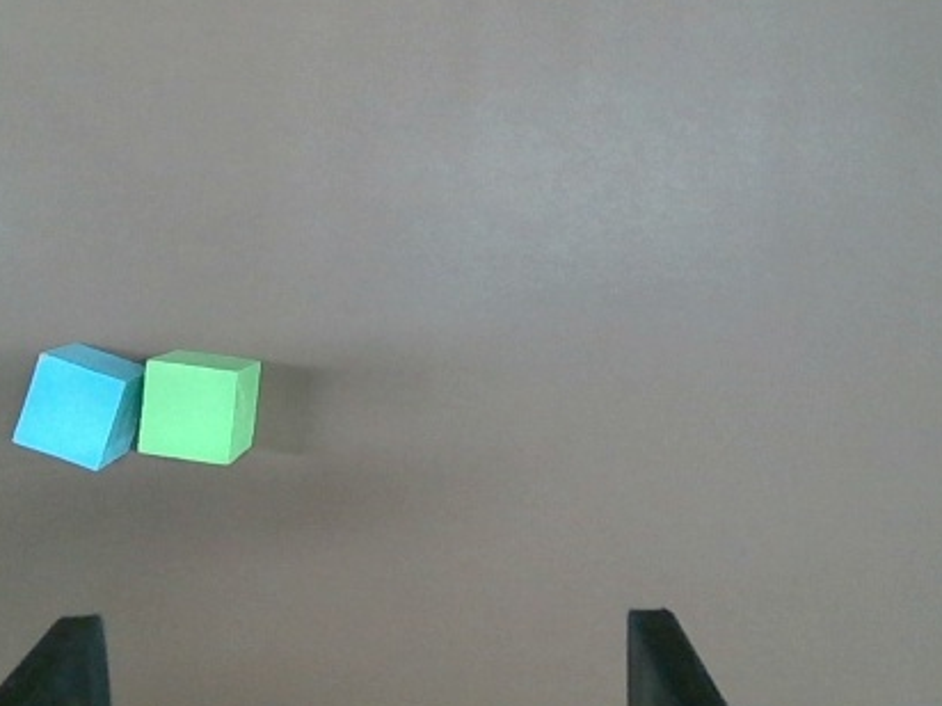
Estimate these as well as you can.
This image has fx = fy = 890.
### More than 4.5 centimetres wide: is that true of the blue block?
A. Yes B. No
A

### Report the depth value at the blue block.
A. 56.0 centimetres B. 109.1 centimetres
A

